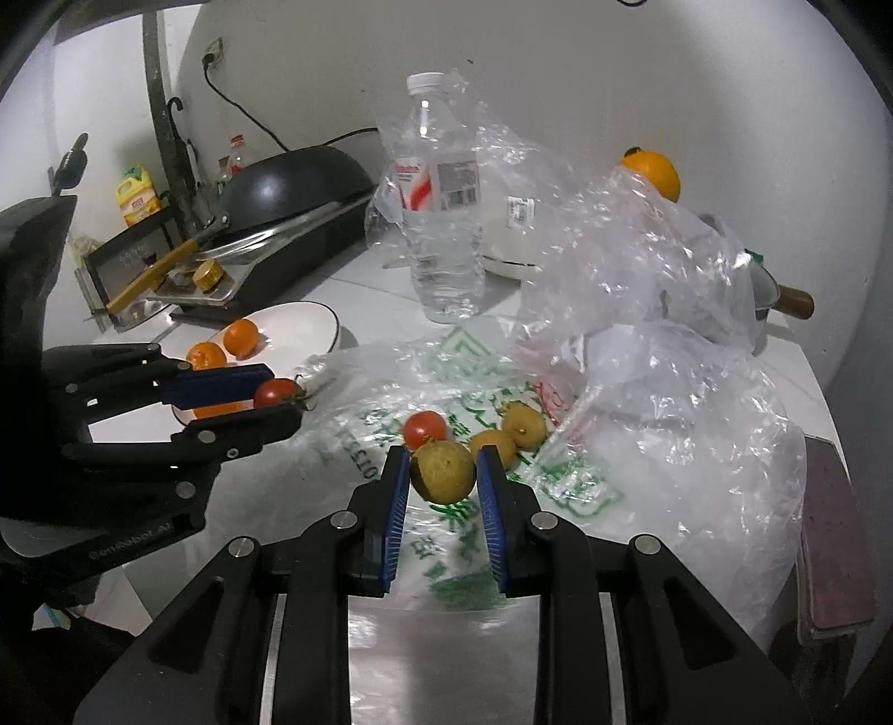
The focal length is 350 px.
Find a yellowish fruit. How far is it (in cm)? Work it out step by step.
Pixel: (441, 469)
Edge pixels: (442, 440), (442, 504)
Apparent size = 504 - 440 = 64 px
Real size: about 2.3 cm
Distance from the camera = focal length * real size / apparent size = 350 * 2.3 / 64 = 12.6 cm
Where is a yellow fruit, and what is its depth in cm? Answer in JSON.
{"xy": [652, 164], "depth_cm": 32.1}
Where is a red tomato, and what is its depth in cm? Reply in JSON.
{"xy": [274, 391], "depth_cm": 14.7}
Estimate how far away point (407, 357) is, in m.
0.251
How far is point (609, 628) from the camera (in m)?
0.103
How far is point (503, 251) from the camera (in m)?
0.331
